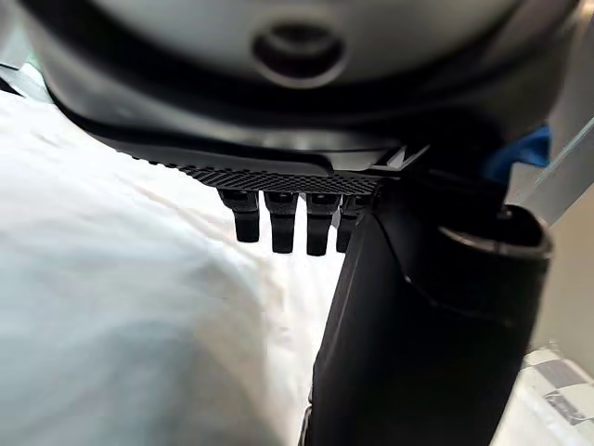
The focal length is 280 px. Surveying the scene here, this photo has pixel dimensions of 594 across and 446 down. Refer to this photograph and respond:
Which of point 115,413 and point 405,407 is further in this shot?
point 115,413

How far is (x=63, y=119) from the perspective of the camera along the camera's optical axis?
0.291 meters

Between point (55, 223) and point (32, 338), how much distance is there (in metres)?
0.082

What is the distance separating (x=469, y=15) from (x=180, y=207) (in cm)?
30.2

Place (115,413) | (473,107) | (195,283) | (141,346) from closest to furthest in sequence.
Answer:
1. (473,107)
2. (115,413)
3. (141,346)
4. (195,283)

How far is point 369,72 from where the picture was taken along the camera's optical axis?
0.147ft

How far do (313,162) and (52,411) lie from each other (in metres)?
0.123

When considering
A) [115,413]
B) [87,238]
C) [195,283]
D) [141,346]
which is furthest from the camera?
[195,283]

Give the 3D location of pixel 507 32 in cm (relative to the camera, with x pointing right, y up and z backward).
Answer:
(2.7, 2.8, -3.7)

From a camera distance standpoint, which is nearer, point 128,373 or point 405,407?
point 405,407

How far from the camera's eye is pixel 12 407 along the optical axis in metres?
0.088

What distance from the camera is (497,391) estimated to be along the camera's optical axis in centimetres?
4.5

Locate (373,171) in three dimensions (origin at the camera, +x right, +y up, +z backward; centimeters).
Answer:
(1.5, 1.6, -6.5)

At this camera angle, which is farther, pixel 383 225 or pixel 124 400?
pixel 124 400

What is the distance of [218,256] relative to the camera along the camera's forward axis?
0.267 m

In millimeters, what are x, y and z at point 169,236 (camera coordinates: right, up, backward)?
(-118, 2, -235)

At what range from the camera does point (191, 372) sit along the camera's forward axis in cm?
14.8

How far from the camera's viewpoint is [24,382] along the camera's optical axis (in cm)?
9.6

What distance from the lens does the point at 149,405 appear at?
12.1 cm

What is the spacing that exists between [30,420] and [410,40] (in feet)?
0.480

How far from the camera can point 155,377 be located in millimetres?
132

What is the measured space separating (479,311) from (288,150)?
0.153 ft
